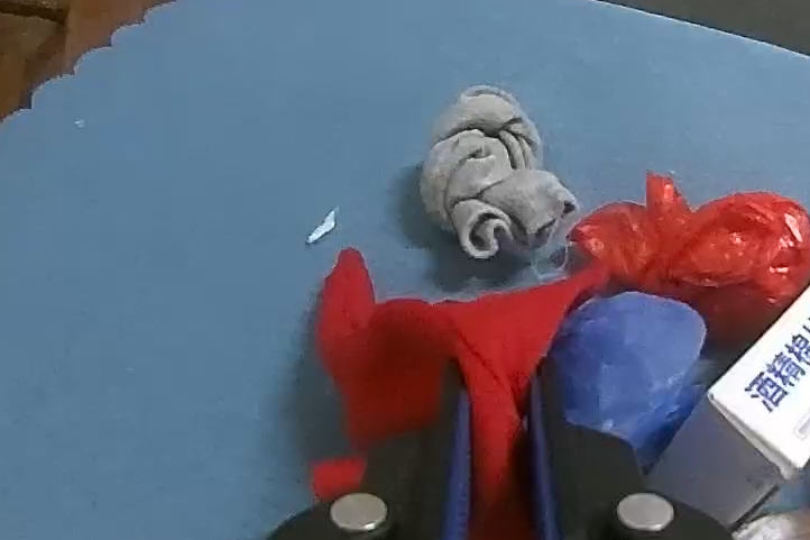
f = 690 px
Tell me the width of the grey rag in the real world.
A) 1.2 in
B) 0.8 in
C) 1.9 in
D) 0.5 in
C) 1.9 in
Distance of the grey rag from the lens?
A) 5.2 in
B) 9.6 in
C) 2.9 in
B) 9.6 in
Taking depth into account, what's the distance between the grey rag at pixel (494, 170) and the blue table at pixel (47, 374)?
A) 2.0 in
B) 3.7 in
C) 6.9 in
C) 6.9 in
Estimate the distance between the camera and the blue table.
A) 13.7 in
B) 7.6 in
C) 24.5 in
D) 4.3 in
B) 7.6 in
